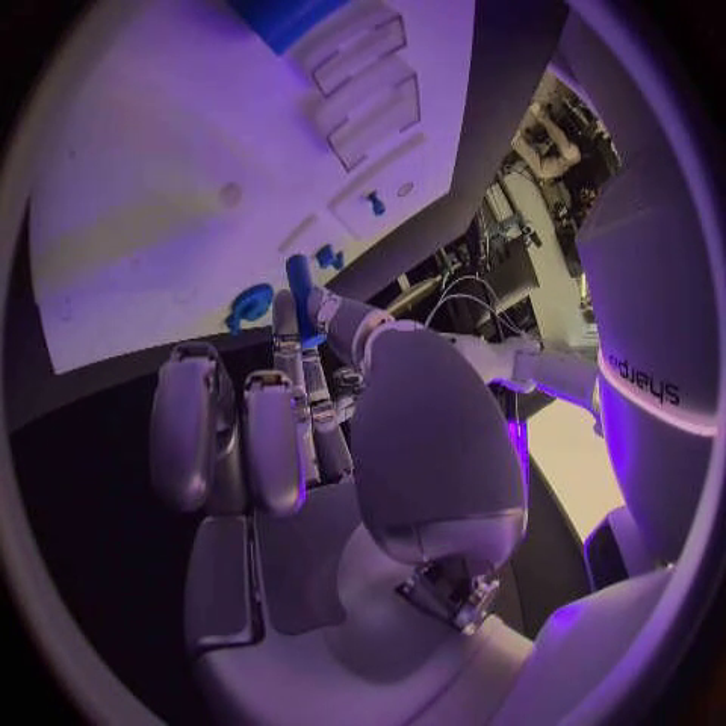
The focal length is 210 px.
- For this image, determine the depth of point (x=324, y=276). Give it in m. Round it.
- I'd estimate 0.34 m.
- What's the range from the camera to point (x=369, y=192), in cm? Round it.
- Its depth is about 19 cm.
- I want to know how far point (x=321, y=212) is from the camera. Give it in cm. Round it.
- It's about 18 cm away.
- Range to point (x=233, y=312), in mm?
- Roughly 237 mm.
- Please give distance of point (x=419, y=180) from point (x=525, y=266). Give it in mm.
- 1498 mm or so.
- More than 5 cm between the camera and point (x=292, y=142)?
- yes
